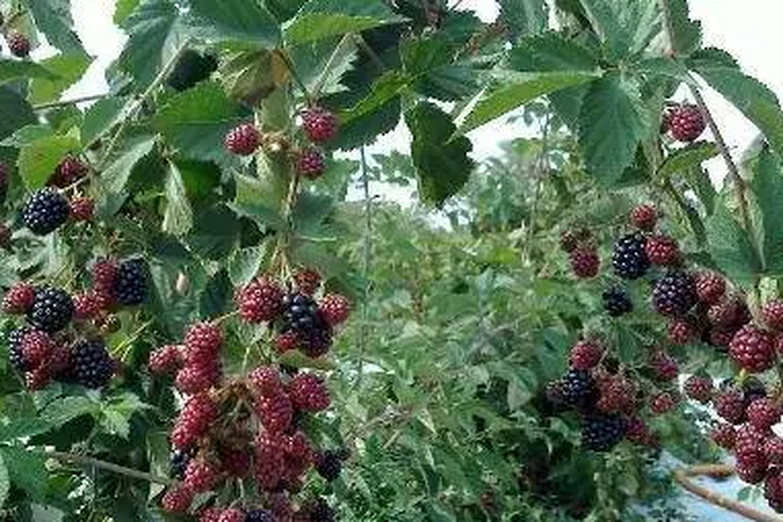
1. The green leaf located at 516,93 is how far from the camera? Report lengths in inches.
Approximately 24.1 in.
